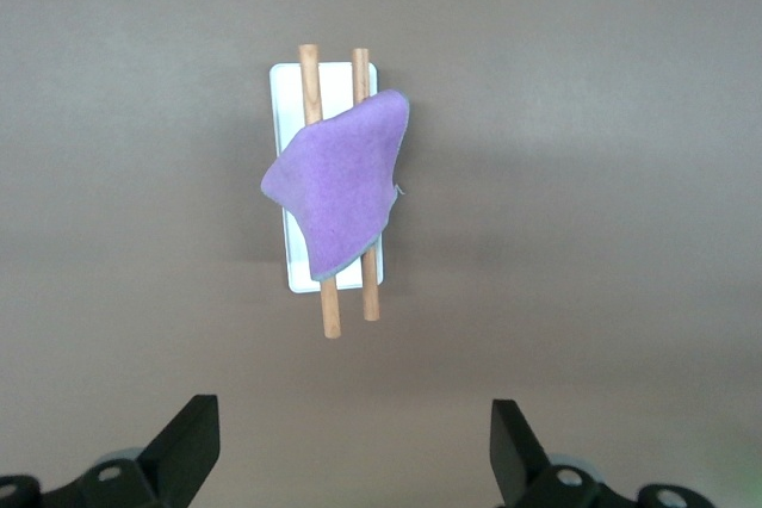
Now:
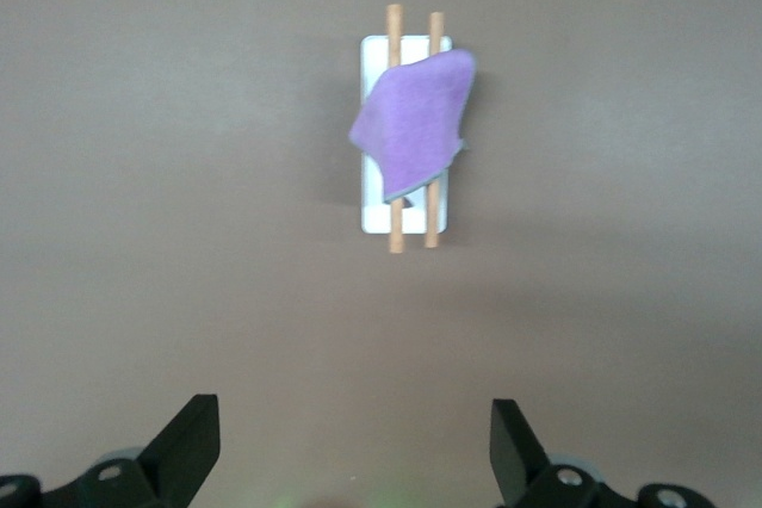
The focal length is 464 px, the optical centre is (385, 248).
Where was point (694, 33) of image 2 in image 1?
[637, 52]
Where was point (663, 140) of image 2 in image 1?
[608, 166]
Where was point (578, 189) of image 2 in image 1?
[525, 223]
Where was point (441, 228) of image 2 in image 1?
[380, 280]
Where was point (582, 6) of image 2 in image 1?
[522, 22]
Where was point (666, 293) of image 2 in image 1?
[613, 321]
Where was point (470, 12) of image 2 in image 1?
[397, 31]
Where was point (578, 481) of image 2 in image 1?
on the gripper
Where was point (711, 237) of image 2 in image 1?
[655, 261]
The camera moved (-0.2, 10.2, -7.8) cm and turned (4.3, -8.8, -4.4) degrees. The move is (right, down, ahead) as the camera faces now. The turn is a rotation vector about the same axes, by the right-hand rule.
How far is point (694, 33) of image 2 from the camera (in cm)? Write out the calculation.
In image 1: (637, 52)
Lens distortion: small
Without the rotation = (637, 52) rotated by (-4.3, 8.8, 4.4) degrees = (744, 98)
Disparity in y = 98 - 33 = 65 px
Pixels from centre = 98 - 248 = -150 px
Depth = (focal length * move down - pixels from centre * move ahead) / disparity = (464 * 10.2 - (-150) * (-7.8)) / 65 = (4732.8 - 1170) / 65 = 3562.8 / 65 = 54.8 cm
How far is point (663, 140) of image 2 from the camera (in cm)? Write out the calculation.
In image 1: (608, 166)
Lens distortion: small
Without the rotation = (608, 166) rotated by (-4.3, 8.8, 4.4) degrees = (706, 217)
Disparity in y = 217 - 140 = 77 px
Pixels from centre = 217 - 248 = -31 px
Depth = (focal length * move down - pixels from centre * move ahead) / disparity = (464 * 10.2 - (-31) * (-7.8)) / 77 = (4732.8 - 241.8) / 77 = 4491 / 77 = 58.3 cm
